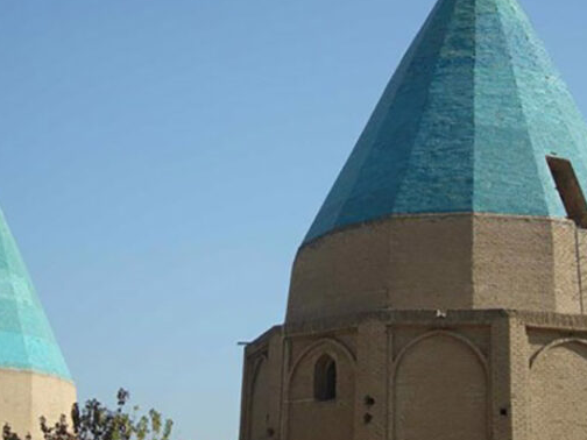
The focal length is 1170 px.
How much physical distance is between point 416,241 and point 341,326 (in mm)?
1823

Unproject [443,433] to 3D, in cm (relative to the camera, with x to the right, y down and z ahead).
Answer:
(227, 325, 1779)

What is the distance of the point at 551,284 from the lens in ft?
60.9

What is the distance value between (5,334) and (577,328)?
17.6m

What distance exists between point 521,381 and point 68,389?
17.9m

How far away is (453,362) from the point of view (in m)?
18.1

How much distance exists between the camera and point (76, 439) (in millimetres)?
20775

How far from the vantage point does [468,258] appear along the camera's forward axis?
18.6 metres

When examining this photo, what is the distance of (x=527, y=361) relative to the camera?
17.8 meters

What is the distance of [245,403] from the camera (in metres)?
21.5

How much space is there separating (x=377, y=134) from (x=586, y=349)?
5.39m

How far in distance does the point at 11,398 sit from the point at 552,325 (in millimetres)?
16785

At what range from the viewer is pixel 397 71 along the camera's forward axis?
22.1m

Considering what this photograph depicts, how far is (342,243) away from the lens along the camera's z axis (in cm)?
1983

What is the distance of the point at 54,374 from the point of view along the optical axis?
31883 millimetres

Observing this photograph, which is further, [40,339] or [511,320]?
[40,339]

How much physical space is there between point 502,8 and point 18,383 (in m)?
16.2

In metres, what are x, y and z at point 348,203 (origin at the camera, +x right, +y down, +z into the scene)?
(0.96, -0.29, 20.27)

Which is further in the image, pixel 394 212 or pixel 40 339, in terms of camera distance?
pixel 40 339

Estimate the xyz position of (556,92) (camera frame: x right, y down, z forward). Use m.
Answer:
(4.69, -2.28, 21.06)
